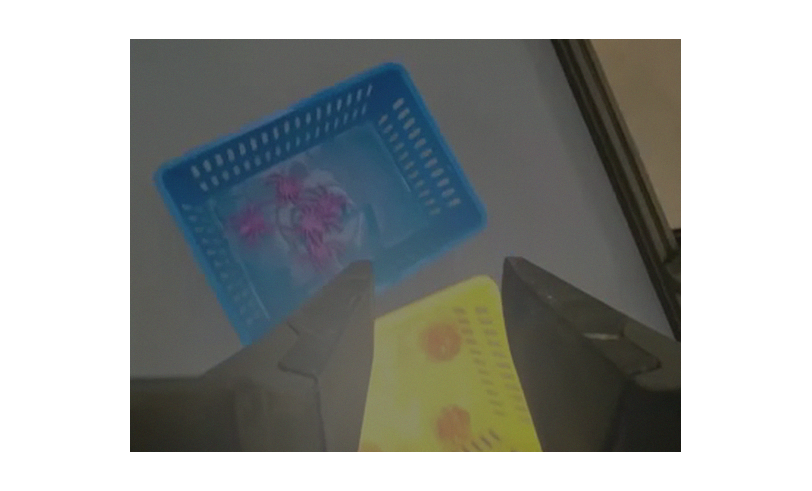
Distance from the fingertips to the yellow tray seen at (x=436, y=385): 9in.
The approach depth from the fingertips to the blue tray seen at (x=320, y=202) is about 8in.
